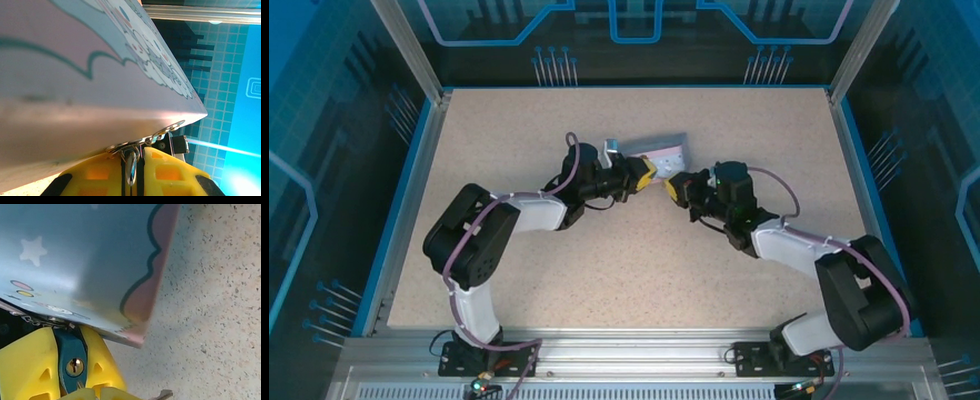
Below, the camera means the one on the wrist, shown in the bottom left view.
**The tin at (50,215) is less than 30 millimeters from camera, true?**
no

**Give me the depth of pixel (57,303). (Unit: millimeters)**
Estimated at 78 millimeters.

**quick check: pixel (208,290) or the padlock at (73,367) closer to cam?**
Looks like the padlock at (73,367).

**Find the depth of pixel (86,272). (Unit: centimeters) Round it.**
I'd say 6 centimeters.

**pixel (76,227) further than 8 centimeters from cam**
no

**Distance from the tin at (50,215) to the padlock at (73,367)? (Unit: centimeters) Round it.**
Somewhere around 8 centimeters.

